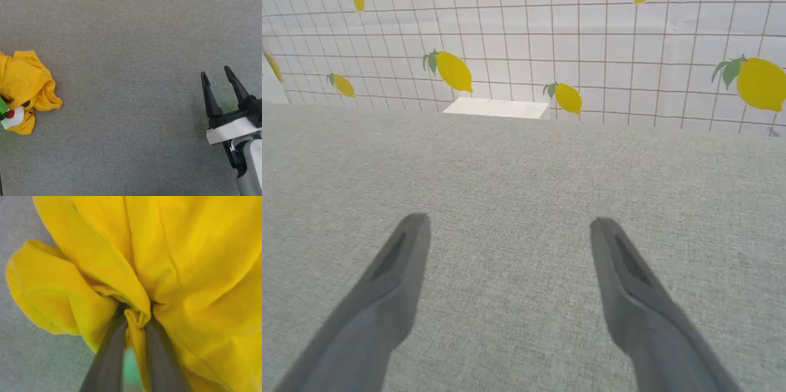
Prompt: is pixel column 752, row 38 nearer to camera compared to pixel column 743, row 183
Return a boolean.
Response: False

Prompt: Give me the direct distance from pixel column 704, row 298 to pixel column 311, row 274.
Response: 7.0 inches

Prompt: Tell me how far it is between pixel column 765, row 332 and pixel column 752, row 38.
Response: 25.8 inches

Prompt: Of pixel column 351, row 56 and pixel column 311, row 274, which one is farther from the camera?
Response: Pixel column 351, row 56

Prompt: Tell me how far it is between pixel column 743, row 183 and pixel column 351, row 56.
Response: 38.5 inches

